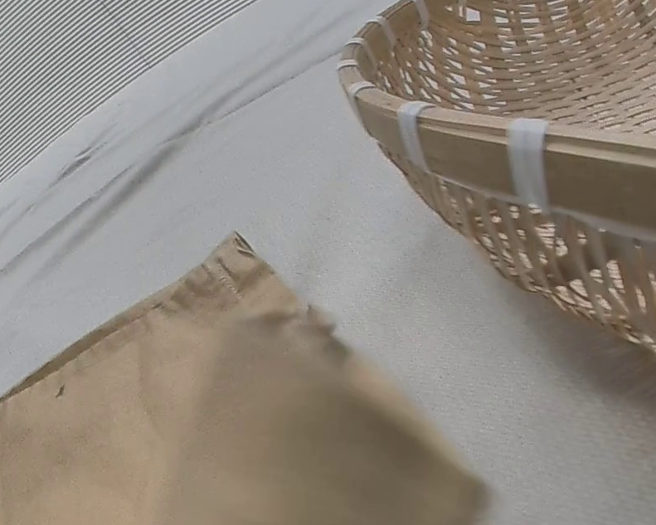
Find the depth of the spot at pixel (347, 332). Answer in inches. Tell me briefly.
Looks like 6.9 in.
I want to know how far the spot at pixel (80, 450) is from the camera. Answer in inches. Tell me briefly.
Approximately 6.2 in.
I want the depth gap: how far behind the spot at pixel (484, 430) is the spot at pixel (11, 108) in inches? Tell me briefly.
31.8 in.
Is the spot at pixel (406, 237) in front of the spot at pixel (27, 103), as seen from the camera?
Yes.
